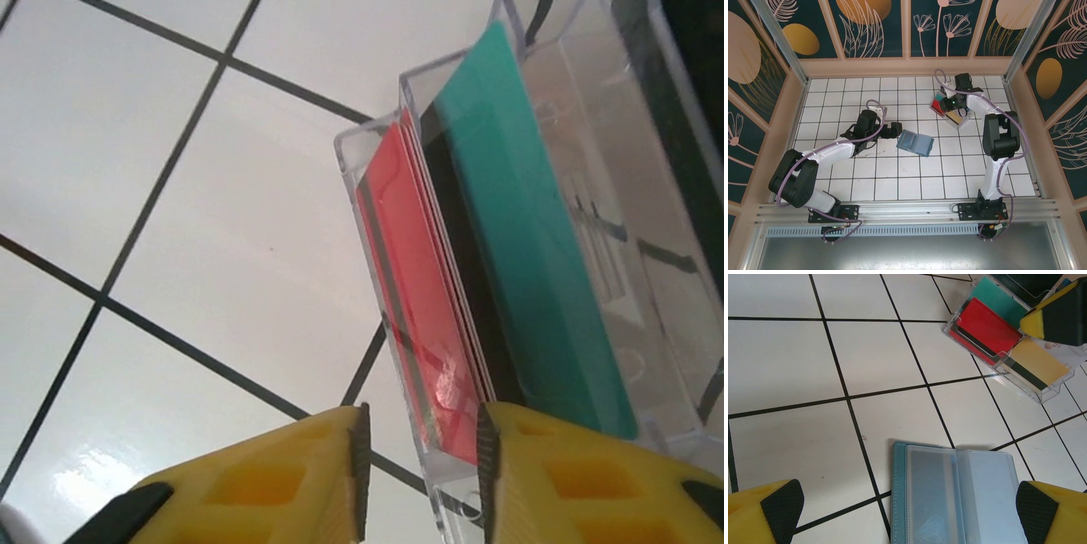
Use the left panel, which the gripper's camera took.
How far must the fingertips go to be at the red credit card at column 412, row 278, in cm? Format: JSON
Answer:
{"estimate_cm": 4.4}
